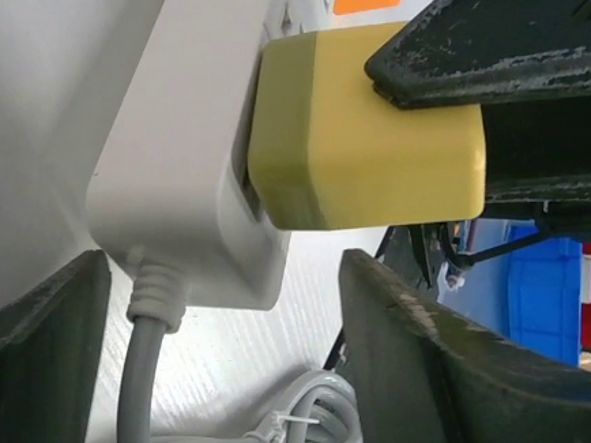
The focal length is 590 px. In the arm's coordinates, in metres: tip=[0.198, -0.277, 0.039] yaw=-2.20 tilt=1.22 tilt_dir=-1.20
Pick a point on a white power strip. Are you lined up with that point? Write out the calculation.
White power strip: pixel (180, 218)
Spot straight below the gripper: (223, 259)
Offset right in the image ≈ -0.034 m
Offset up in the image ≈ 0.011 m
Image right, in the arm's axes = (cos(yaw), sin(yaw)) = (cos(-2.20), sin(-2.20)) = (-0.589, -0.808)
Image up, in the arm's axes = (-sin(yaw), cos(yaw)) = (0.808, -0.589)
Move = offset right × image right + offset up × image up = -0.034 × (-0.589, -0.808) + 0.011 × (0.808, -0.589) = (0.029, 0.021) m
Goal = tip + move = (0.198, -0.277) + (0.029, 0.021) = (0.227, -0.256) m
Distance to move = √(0.029² + 0.021²) = 0.036 m
Lined up (within 0.02 m)? 0.036 ≥ 0.02, so no
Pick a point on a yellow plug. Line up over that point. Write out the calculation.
Yellow plug: pixel (356, 162)
Spot straight below the gripper: (223, 259)
Offset right in the image ≈ -0.019 m (as if seen from straight overhead; perspective puts the point's pixel right of the landing spot)
Offset up in the image ≈ 0.022 m
Image right, in the arm's axes = (cos(yaw), sin(yaw)) = (cos(-2.20), sin(-2.20)) = (-0.589, -0.808)
Image up, in the arm's axes = (-sin(yaw), cos(yaw)) = (0.808, -0.589)
Move = offset right × image right + offset up × image up = -0.019 × (-0.589, -0.808) + 0.022 × (0.808, -0.589) = (0.029, 0.002) m
Goal = tip + move = (0.198, -0.277) + (0.029, 0.002) = (0.227, -0.275) m
Distance to move = √(0.029² + 0.002²) = 0.029 m
Lined up before moving (within 0.02 m)? 0.029 ≥ 0.02, so no
